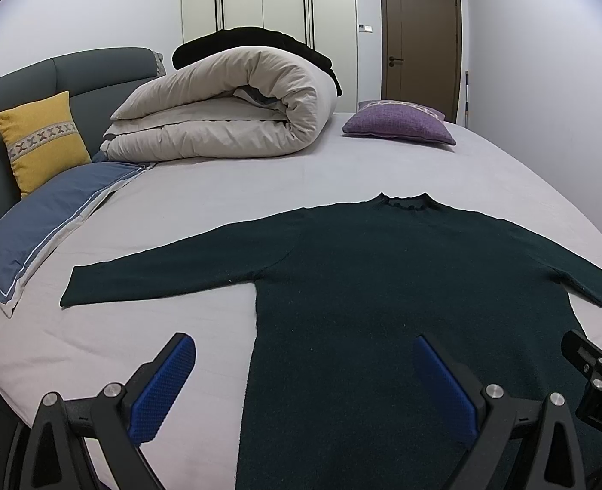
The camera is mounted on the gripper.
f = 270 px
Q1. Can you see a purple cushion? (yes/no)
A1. Yes.

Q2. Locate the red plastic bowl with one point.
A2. I can't tell, because I don't see any red plastic bowl.

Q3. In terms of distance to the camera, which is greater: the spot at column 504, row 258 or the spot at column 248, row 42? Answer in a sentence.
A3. Between the spot at column 248, row 42 and the spot at column 504, row 258, the one that lies farther from the camera is the spot at column 248, row 42.

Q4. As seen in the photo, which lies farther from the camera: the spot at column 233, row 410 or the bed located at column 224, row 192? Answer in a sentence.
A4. Out of the spot at column 233, row 410 and the bed located at column 224, row 192, the one further from the camera is the bed located at column 224, row 192.

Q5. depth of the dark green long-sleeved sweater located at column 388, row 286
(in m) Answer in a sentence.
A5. The dark green long-sleeved sweater located at column 388, row 286 appears at a camera distance of 0.297 m.

